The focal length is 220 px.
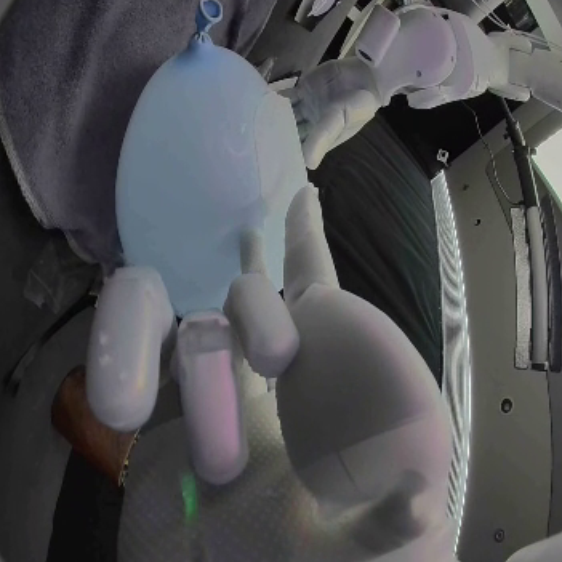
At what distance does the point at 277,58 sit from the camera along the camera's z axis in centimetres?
31.0

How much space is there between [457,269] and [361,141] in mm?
1173

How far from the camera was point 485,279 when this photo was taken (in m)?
1.14

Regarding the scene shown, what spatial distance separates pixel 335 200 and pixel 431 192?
1.65 meters

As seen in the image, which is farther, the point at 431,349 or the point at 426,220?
the point at 426,220

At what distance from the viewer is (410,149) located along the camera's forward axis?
6.665ft

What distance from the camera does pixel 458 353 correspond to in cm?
115.9

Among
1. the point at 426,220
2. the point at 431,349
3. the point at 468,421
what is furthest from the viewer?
the point at 426,220

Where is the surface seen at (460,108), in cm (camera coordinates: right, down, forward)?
(179.3, -147.1, 145.6)

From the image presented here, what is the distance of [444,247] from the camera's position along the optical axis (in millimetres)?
1602

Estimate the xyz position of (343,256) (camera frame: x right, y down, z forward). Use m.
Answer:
(0.323, -0.102, 1.083)

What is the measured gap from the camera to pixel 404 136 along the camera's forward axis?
1.99 metres

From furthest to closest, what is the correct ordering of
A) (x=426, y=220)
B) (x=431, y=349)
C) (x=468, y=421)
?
(x=426, y=220) → (x=431, y=349) → (x=468, y=421)

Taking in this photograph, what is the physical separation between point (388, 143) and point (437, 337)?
1.51 meters

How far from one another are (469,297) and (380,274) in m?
0.85

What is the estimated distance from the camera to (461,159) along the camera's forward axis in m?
1.71

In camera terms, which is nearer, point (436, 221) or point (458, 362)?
point (458, 362)

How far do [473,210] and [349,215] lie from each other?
135.8 centimetres

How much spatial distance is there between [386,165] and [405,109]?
831 millimetres

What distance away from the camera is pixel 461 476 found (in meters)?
0.78

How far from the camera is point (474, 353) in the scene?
105.0 cm

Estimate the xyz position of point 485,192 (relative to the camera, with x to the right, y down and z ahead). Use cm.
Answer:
(181.6, -66.6, 132.0)

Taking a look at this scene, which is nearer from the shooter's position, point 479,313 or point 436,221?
point 479,313
